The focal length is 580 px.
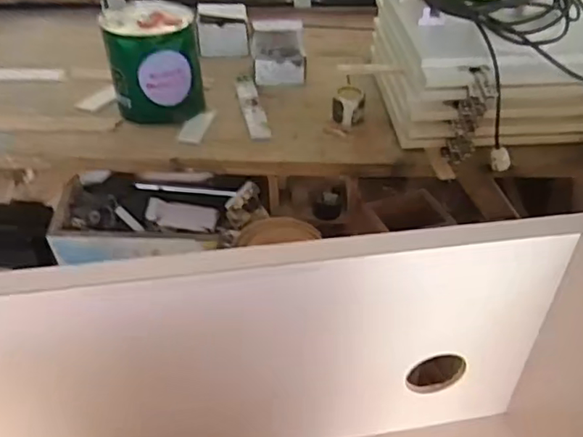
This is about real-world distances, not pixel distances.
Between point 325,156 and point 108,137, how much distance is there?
46.6cm

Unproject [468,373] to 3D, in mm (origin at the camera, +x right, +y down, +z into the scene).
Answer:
(204, 178, 648)

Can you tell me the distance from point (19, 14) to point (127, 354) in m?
1.37

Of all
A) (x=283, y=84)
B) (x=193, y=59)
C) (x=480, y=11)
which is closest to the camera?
(x=480, y=11)

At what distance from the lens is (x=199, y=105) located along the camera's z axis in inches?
51.27

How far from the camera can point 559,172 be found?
1311mm

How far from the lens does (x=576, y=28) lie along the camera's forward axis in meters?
1.13

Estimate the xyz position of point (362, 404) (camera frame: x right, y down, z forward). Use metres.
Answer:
(0.084, 0.223, 0.680)

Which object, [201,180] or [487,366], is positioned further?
[201,180]

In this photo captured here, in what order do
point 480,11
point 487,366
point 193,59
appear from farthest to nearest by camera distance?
point 193,59 > point 480,11 > point 487,366

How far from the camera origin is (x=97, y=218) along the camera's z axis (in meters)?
1.30

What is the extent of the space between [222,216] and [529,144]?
0.72m

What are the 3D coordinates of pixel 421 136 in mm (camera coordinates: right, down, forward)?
(265, -166, 1184)

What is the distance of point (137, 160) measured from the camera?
3.979 feet

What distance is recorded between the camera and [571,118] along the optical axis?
1241 mm

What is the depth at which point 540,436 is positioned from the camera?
560 mm

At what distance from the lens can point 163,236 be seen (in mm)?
1290

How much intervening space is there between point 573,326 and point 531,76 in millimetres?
875

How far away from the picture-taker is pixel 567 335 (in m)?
0.53

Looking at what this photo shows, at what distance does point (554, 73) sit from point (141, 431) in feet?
3.45

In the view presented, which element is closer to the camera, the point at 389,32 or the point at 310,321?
the point at 310,321

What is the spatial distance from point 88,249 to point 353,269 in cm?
75.2
